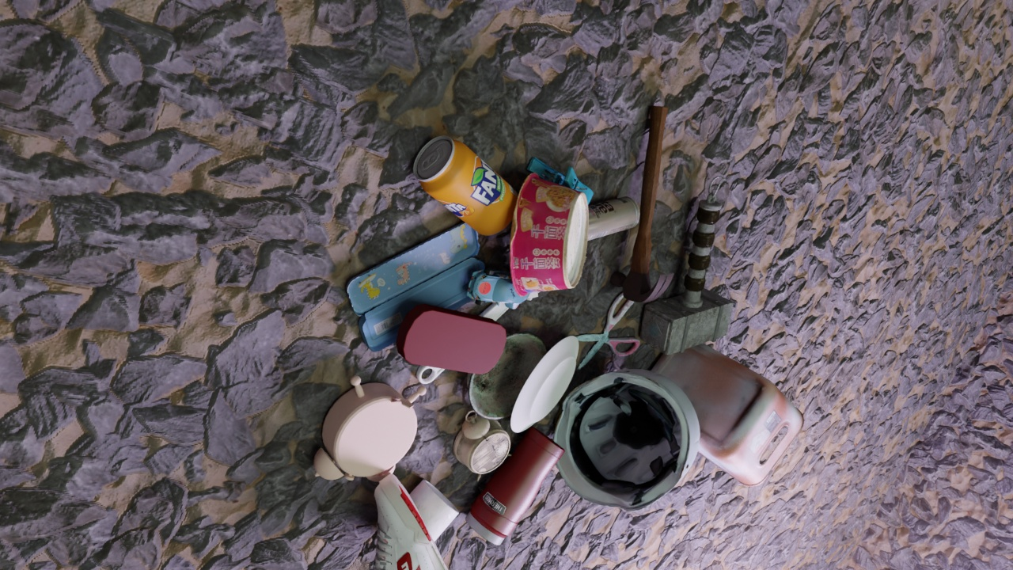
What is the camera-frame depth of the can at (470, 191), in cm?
96.8
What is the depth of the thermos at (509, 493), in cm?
128.3
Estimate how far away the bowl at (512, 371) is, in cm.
117.6
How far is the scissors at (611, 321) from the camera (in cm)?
131.7
